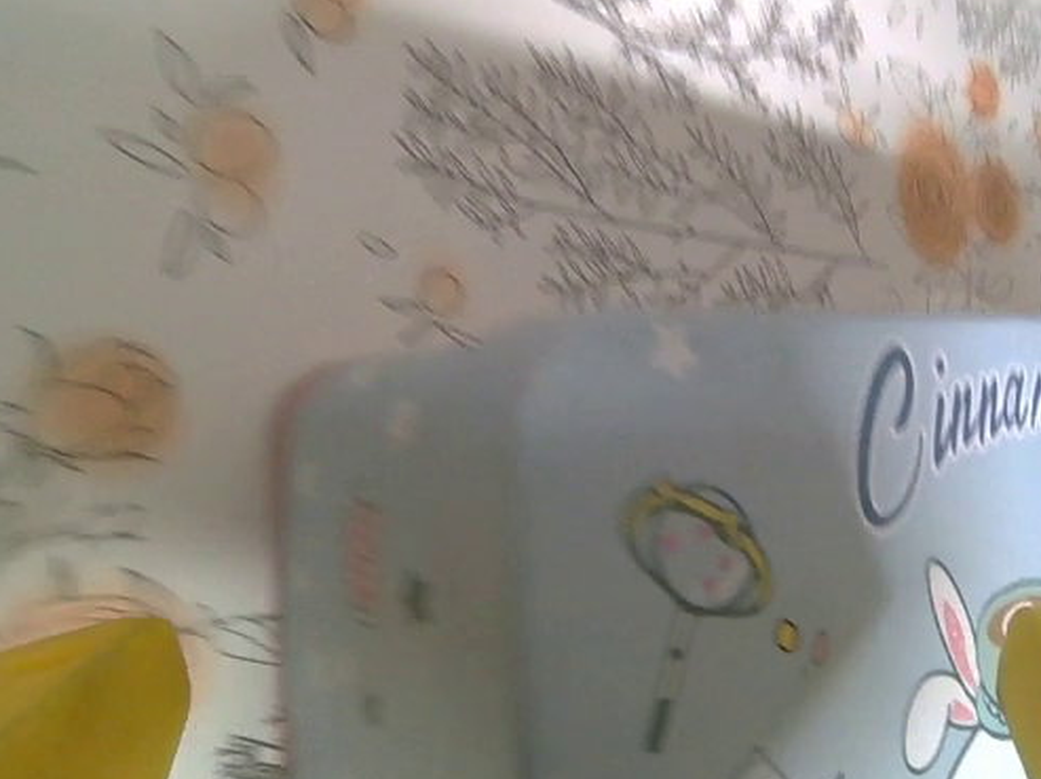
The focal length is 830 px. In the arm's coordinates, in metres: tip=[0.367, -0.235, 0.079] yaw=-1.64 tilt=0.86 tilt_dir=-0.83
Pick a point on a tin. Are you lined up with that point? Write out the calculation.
Tin: at (735, 583)
Spot straight below the gripper: (591, 650)
Offset right in the image ≈ 0.006 m
Offset up in the image ≈ 0.008 m
Image right, in the arm's axes = (cos(yaw), sin(yaw)) = (cos(-1.64), sin(-1.64)) = (-0.069, -0.998)
Image up, in the arm's axes = (-sin(yaw), cos(yaw)) = (0.998, -0.069)
Move = offset right * image right + offset up * image up = 0.006 * (-0.069, -0.998) + 0.008 * (0.998, -0.069) = (0.008, -0.007) m
Goal = tip + move = (0.367, -0.235) + (0.008, -0.007) = (0.375, -0.242) m
Length of the move = sqrt(0.008^2 + (-0.007)^2) = 0.011 m
Lined up (within 0.02 m)? 0.011 < 0.02, so yes
